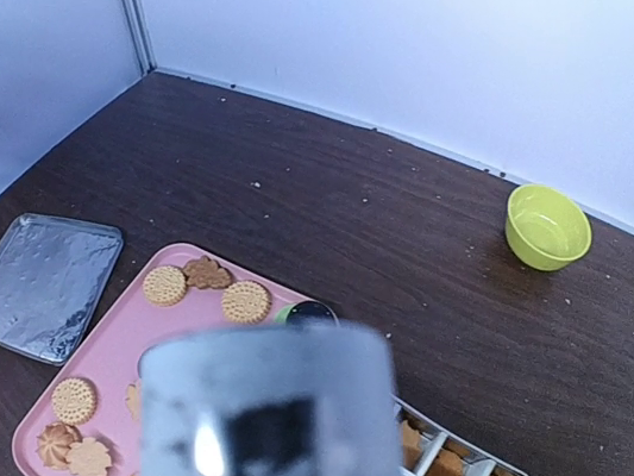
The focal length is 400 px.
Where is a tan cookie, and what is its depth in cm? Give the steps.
Position in the image: (245, 302)
Edge pixels: (221, 302), (269, 302)
Size in pixels = 269 - 221 = 48 px
True size ~ 4.8 cm
Distance from the camera = focal length * true size / size in pixels = 400 * 4.8 / 48 = 40.0 cm
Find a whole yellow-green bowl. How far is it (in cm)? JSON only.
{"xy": [547, 226], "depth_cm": 41.6}
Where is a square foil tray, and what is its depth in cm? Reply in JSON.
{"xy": [35, 296], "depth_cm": 41.9}
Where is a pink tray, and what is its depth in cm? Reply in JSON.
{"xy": [106, 359], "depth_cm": 36.5}
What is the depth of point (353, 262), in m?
0.431
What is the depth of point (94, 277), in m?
0.434
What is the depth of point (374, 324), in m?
0.378
